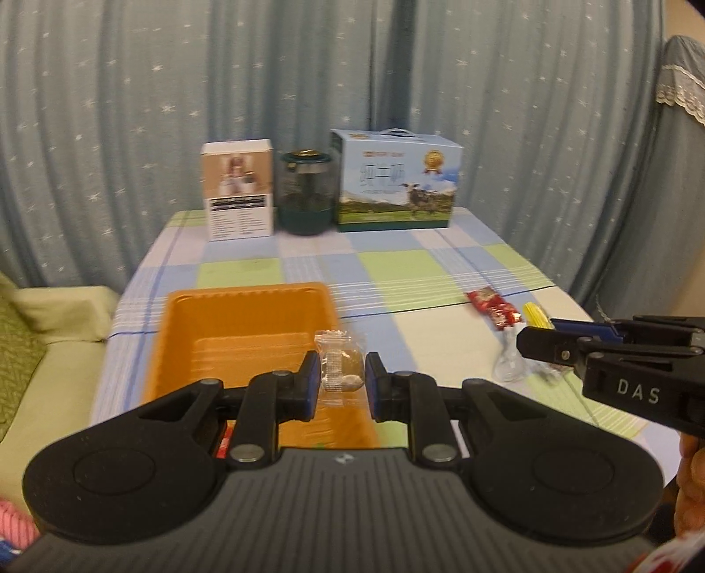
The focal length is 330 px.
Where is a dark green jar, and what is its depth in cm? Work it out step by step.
Location: (306, 194)
Opposite edges: (305, 149), (305, 235)
Size in pixels = 235 − 149 = 86 px
True size ≈ 17.4 cm
Distance from the camera = focal length × true size ÷ size in pixels = 330 × 17.4 ÷ 86 = 66.8 cm
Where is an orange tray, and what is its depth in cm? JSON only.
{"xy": [211, 308], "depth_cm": 40.2}
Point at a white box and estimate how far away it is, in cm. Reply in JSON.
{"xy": [238, 189], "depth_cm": 59.4}
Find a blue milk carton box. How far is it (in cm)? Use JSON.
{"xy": [396, 180], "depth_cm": 66.6}
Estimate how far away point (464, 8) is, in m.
0.621
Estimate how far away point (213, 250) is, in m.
0.604
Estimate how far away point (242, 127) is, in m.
0.719
